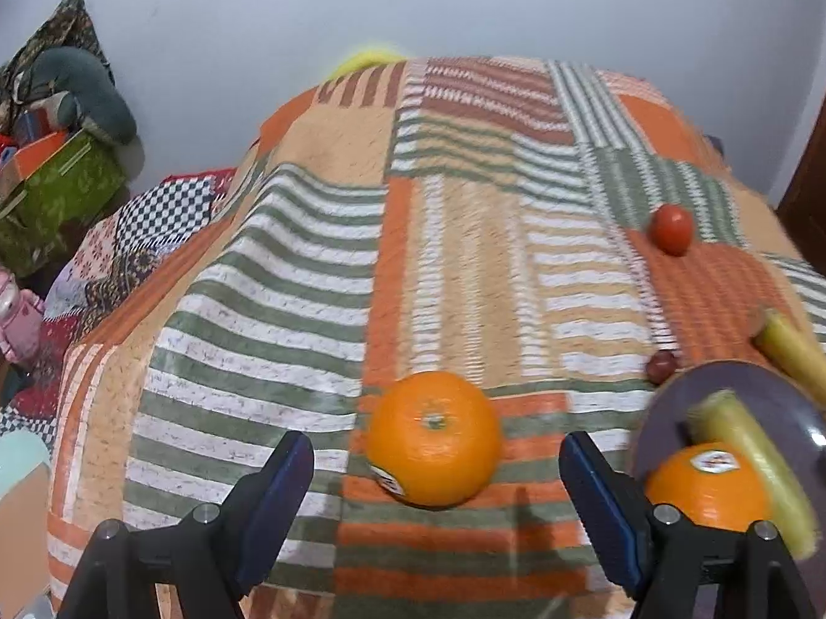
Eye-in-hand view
### Check whether the width of the orange at (433, 438) is under 100 mm.
yes

### Which sits closer to the camera, the striped patchwork cloth at (289, 332) or the orange at (433, 438), in this frame?
the orange

